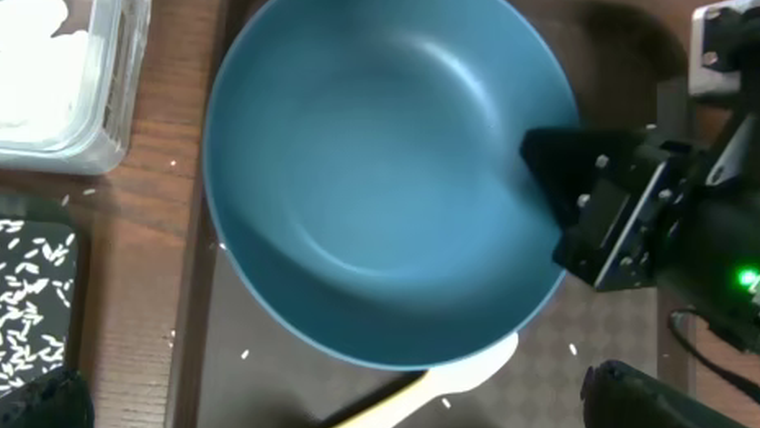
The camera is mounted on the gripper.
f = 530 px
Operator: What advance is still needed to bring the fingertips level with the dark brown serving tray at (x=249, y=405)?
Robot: About 13.8 centimetres.
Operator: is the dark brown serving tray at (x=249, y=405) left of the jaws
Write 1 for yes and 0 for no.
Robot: 1
